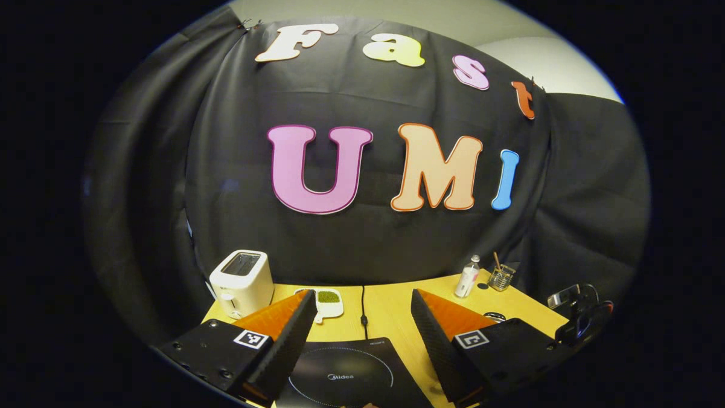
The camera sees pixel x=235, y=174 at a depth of 50.1 centimetres.
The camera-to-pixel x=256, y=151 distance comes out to 49.5 centimetres.
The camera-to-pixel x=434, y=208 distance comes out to 59.9 centimetres.
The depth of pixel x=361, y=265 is 62.3 centimetres.
